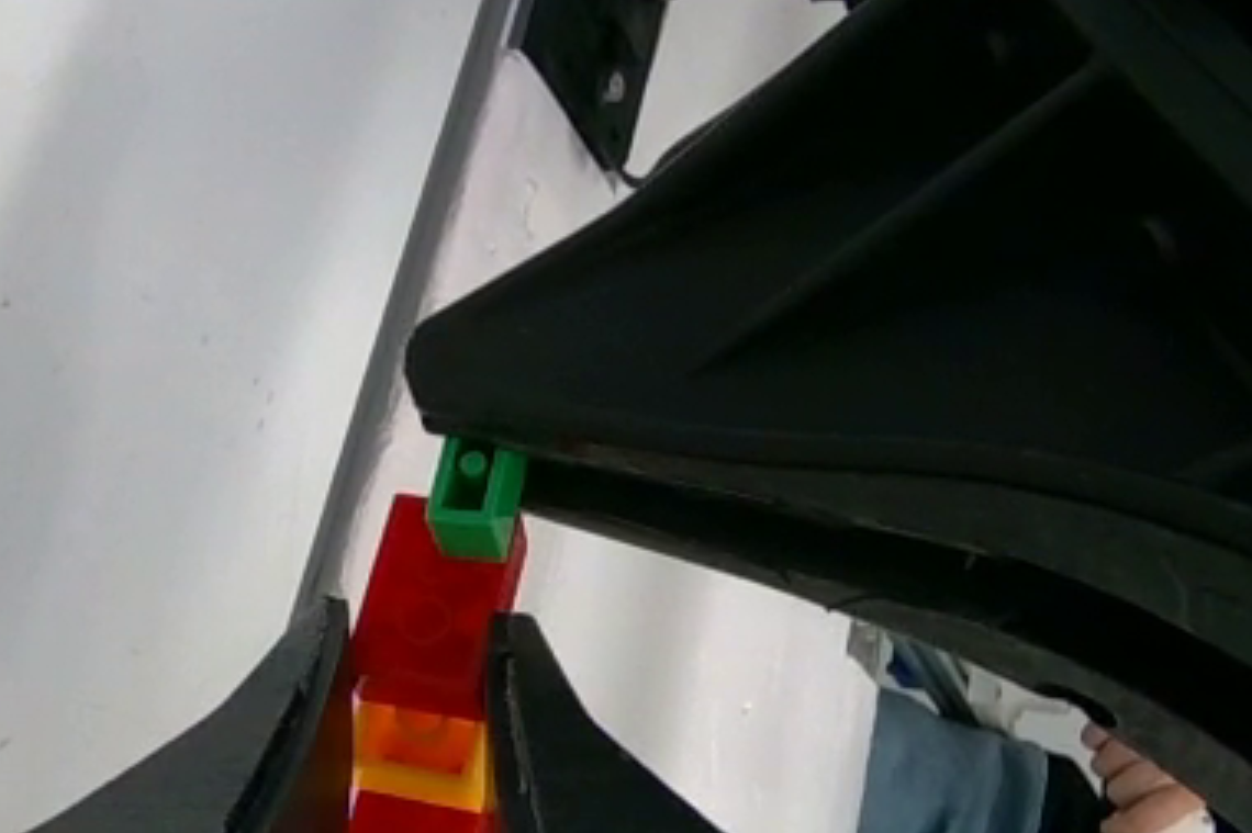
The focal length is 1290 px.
[request] Teleop here, how wide is the green lego at (476, 495) so I can set the jaws in m? Roughly is fine. Number only.
[reply] 0.01
[request] What depth would a depth sensor at the camera report for the green lego at (476, 495) in m? Roughly is fine. Number only.
[reply] 0.15
